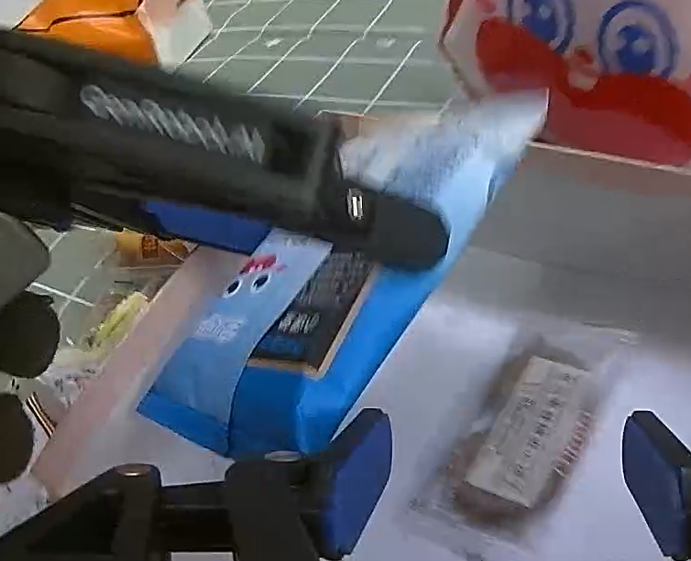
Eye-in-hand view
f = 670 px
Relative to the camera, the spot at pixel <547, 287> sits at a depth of 11 inches.
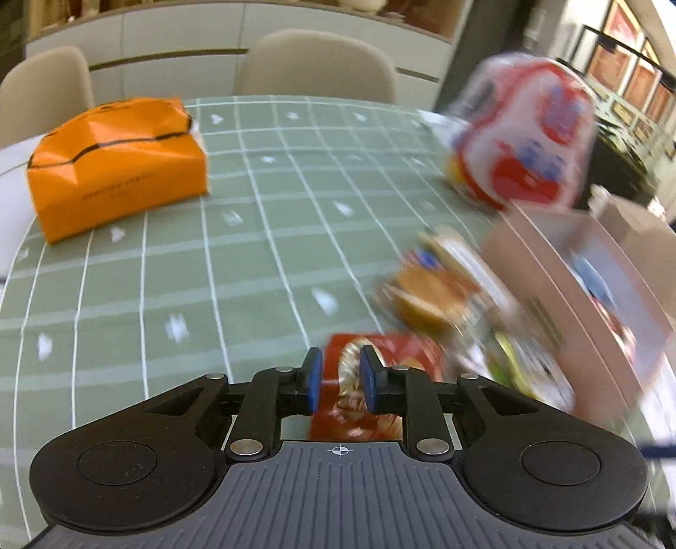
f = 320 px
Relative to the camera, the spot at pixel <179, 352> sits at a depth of 6 inches.
